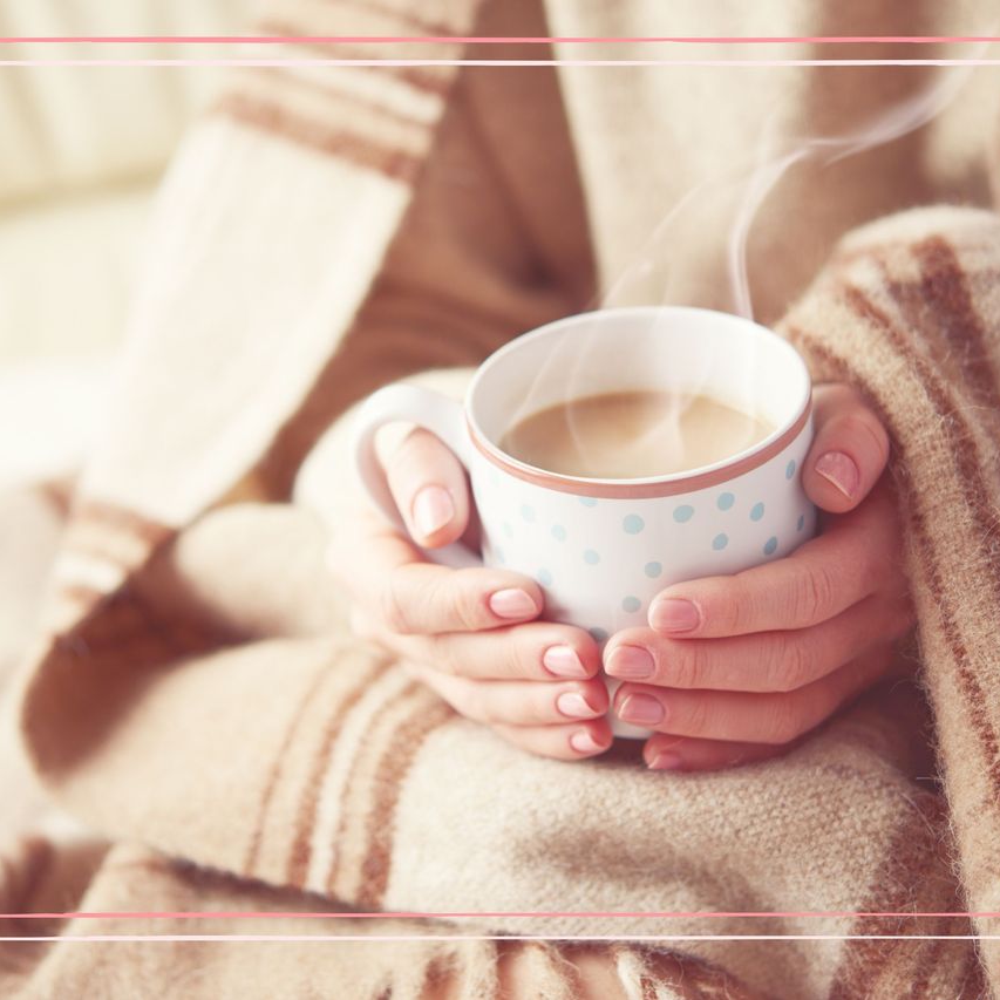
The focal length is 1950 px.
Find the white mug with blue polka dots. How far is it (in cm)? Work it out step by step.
Position in the image: (618, 518)
Opposite edges: (366, 477), (807, 447)
Size in pixels = √((807 − 366)² + (477 − 447)²) = 442 px
Actual size ≈ 11.5 cm
Depth = focal length × actual size / size in pixels = 1950 × 11.5 / 442 = 50.7 cm
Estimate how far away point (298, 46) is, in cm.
70.7
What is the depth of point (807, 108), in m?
0.637
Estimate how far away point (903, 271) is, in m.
0.546
